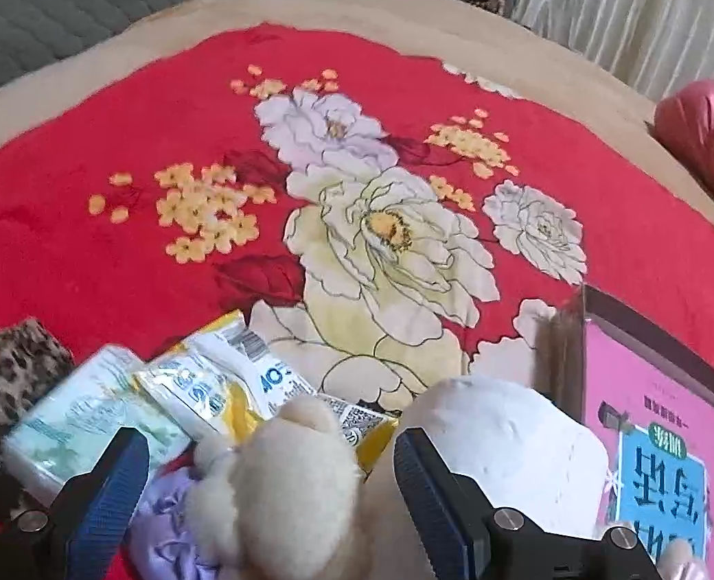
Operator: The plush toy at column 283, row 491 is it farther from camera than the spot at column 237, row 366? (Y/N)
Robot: N.
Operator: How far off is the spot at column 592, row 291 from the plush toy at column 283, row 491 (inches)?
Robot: Roughly 9.3 in.
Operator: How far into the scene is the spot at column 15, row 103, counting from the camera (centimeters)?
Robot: Close to 33.9 cm.
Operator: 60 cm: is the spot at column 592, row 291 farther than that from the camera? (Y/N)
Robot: N.
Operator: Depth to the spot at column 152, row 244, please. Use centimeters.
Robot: I'd say 23.2 cm.
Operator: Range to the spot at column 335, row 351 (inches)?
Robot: Roughly 8.4 in from the viewpoint.
